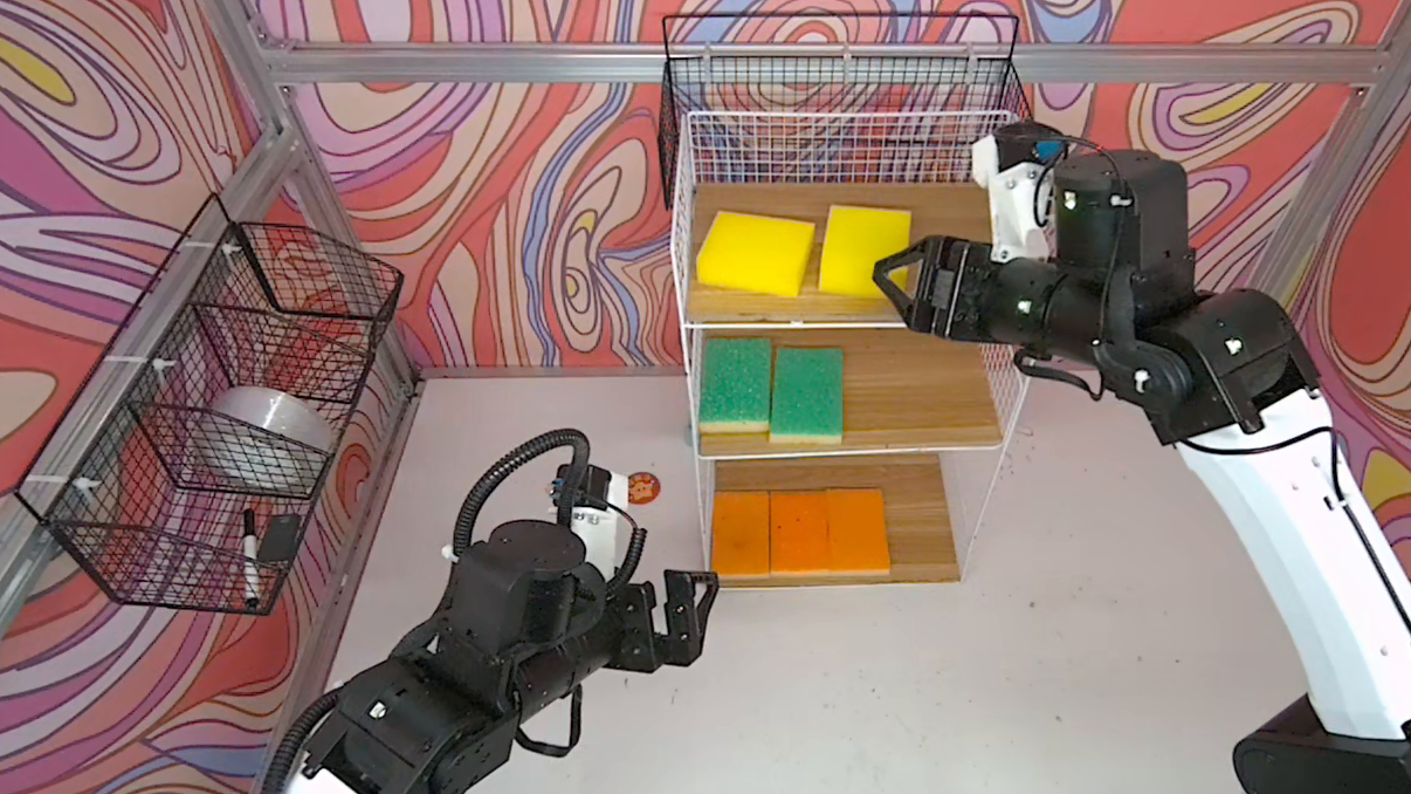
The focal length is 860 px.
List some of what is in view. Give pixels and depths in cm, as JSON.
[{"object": "yellow sponge near shelf", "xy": [740, 251], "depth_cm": 71.8}, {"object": "green sponge", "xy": [737, 383], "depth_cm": 85.2}, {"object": "silver tape roll", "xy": [275, 425], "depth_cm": 73.4}]
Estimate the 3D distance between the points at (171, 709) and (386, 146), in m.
0.639
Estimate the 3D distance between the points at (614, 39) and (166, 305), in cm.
51.2
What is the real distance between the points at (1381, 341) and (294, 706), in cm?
126.1
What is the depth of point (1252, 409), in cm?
44.4
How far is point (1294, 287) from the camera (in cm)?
113.7
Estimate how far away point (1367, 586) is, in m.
0.440
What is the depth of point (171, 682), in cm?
79.2
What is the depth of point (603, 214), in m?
1.084
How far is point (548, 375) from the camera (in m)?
1.273
